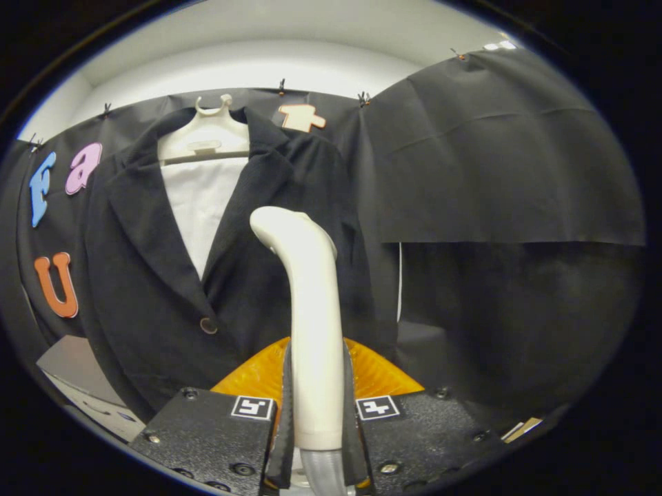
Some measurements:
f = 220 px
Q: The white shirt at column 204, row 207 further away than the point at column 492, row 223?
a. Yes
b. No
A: b
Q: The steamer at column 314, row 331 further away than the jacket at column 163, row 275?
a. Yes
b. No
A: b
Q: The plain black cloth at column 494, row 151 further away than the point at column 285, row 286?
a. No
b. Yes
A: b
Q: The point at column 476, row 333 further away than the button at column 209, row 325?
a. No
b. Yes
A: b
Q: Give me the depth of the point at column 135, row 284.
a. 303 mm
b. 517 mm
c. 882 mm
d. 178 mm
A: d
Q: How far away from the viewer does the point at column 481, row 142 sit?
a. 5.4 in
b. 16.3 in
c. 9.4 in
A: b
